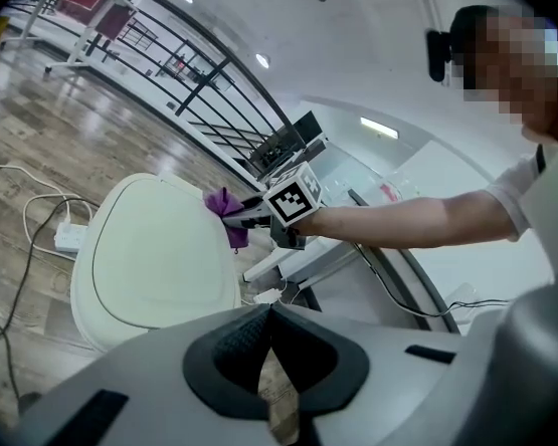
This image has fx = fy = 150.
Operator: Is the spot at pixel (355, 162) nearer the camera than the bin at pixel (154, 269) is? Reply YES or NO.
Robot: NO
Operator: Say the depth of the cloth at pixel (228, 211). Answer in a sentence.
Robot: The range from the camera to the cloth at pixel (228, 211) is 0.30 meters.
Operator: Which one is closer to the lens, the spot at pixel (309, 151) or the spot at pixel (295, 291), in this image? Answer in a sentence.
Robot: Between the spot at pixel (309, 151) and the spot at pixel (295, 291), the one more in the foreground is the spot at pixel (295, 291).
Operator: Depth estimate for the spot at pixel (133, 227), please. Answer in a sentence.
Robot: Measured from the camera, the spot at pixel (133, 227) is 0.13 meters away.
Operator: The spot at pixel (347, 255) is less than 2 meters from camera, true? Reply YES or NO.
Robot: YES
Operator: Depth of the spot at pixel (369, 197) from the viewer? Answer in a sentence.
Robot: Measured from the camera, the spot at pixel (369, 197) is 1.08 meters away.
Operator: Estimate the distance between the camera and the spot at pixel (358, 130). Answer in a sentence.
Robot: The spot at pixel (358, 130) sits 3.45 meters from the camera.
